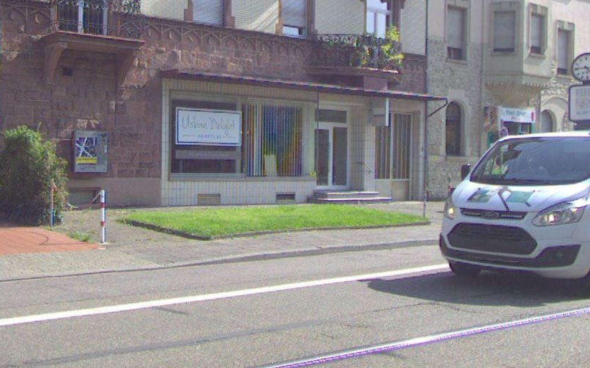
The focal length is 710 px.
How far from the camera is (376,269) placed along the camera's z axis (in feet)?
34.4

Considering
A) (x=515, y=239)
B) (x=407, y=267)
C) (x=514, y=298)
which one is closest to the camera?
(x=514, y=298)

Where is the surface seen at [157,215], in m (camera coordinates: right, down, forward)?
(-2.89, 0.64, 14.62)

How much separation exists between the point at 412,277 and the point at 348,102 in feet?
53.0

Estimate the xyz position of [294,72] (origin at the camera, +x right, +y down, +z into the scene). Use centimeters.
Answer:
(-9, -341, 2285)

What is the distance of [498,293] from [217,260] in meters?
4.20

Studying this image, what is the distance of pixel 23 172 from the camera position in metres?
14.3

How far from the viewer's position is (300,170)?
77.0 feet

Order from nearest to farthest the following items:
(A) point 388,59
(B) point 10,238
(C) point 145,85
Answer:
1. (B) point 10,238
2. (C) point 145,85
3. (A) point 388,59

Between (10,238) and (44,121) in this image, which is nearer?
(10,238)

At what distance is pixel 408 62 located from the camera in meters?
26.7

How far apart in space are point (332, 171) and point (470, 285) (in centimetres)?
1653

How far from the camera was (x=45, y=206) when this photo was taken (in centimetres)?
1352

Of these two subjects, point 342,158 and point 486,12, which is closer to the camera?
point 342,158

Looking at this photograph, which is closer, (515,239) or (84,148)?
(515,239)

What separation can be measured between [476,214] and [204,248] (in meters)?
4.36

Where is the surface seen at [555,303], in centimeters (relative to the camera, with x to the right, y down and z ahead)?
(270, 121, 834)

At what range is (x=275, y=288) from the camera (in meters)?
8.45

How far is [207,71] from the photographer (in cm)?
1920

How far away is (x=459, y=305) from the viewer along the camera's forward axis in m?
7.86

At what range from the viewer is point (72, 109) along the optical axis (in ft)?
57.1

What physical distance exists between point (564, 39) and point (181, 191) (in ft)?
70.9

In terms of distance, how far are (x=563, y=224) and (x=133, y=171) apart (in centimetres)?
1202
